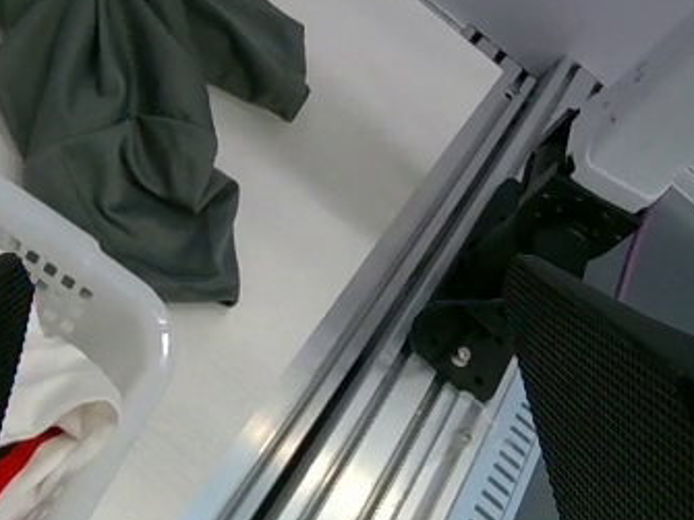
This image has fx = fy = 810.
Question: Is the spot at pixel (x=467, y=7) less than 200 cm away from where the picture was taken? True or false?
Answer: true

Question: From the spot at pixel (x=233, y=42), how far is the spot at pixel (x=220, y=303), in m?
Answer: roughly 0.201 m

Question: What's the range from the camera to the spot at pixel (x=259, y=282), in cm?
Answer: roughly 53.6 cm

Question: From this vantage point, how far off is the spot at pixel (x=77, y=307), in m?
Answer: roughly 0.375 m

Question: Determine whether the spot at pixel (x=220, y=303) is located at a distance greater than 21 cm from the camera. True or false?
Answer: true

